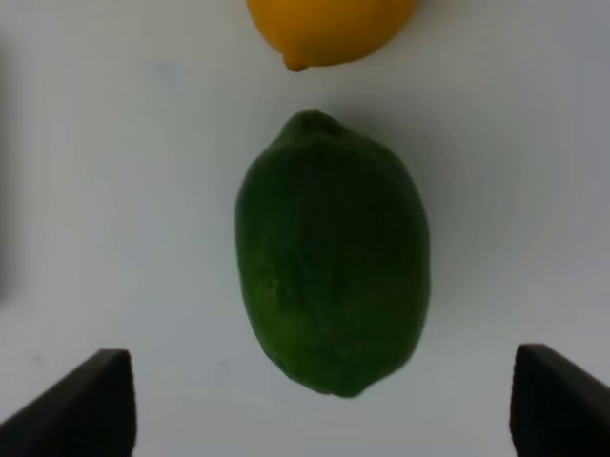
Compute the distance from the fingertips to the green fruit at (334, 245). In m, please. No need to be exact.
approximately 0.05 m
